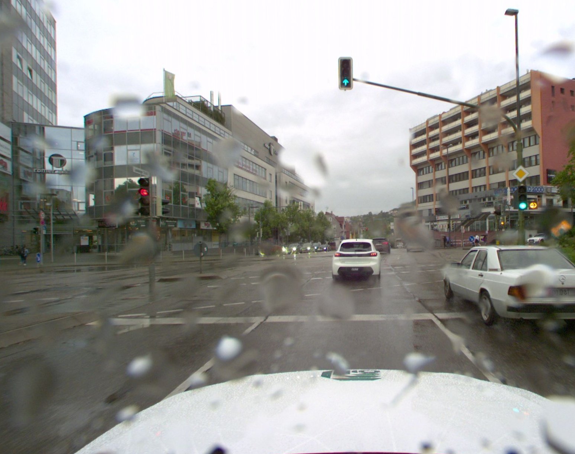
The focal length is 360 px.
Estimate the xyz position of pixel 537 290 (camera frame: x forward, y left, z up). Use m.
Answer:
(4.61, -3.55, -0.89)

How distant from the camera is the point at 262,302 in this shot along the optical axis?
8711 mm

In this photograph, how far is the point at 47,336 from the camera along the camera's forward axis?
6502mm

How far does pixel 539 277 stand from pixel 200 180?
47.8 metres

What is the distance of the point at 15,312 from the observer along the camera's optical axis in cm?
595

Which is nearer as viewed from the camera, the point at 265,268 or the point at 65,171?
the point at 265,268

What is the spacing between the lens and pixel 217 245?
2279 inches

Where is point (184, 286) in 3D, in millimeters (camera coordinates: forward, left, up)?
(12049, 3108, -1862)

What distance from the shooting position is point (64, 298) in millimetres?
10807

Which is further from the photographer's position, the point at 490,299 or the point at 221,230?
the point at 221,230

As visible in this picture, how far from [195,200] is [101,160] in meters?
10.6

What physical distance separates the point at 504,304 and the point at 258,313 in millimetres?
4572

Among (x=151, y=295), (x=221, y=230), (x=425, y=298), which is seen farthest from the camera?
(x=221, y=230)

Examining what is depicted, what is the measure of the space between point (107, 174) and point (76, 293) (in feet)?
115

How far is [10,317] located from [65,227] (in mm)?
50387

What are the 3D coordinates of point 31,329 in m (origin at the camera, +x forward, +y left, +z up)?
(6.49, 3.99, -1.62)

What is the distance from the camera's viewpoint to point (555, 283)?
4573 mm

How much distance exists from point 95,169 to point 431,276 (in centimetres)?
4174

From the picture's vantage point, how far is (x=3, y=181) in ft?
155

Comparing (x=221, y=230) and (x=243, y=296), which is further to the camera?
(x=221, y=230)

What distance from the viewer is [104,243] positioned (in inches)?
1818

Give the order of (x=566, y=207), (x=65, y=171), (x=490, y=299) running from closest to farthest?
(x=490, y=299), (x=65, y=171), (x=566, y=207)

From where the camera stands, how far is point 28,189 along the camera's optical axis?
165 feet
